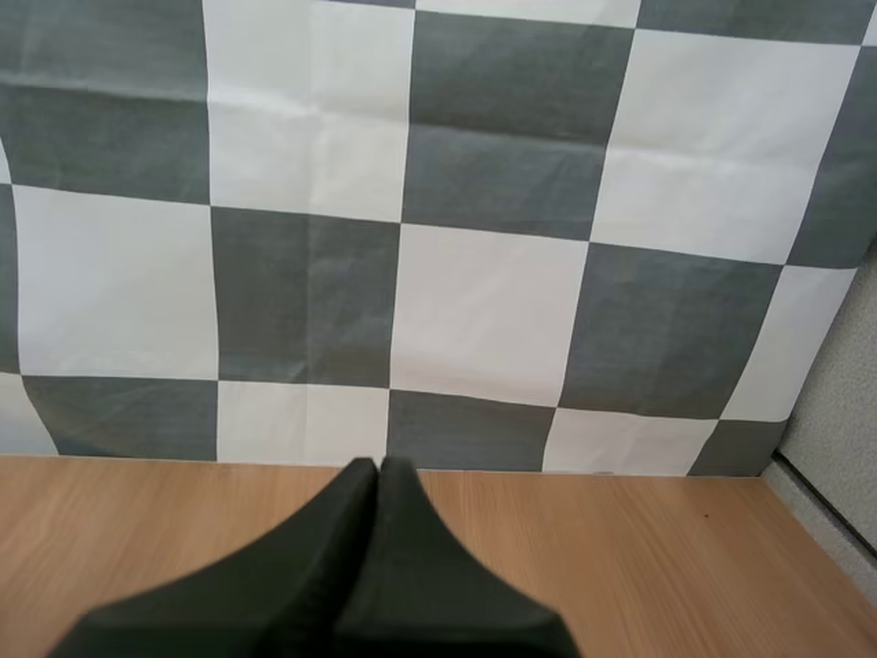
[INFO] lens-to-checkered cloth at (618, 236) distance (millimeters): 435
